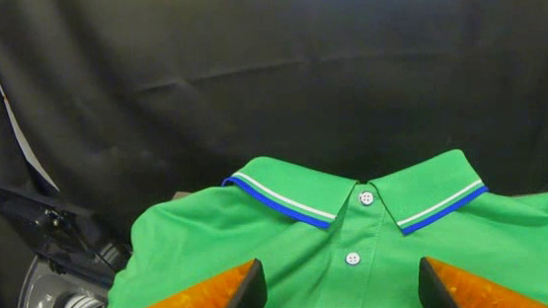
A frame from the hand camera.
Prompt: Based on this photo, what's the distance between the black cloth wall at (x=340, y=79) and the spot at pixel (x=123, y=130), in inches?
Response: 22.5

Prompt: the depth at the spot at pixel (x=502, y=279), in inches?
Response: 5.5

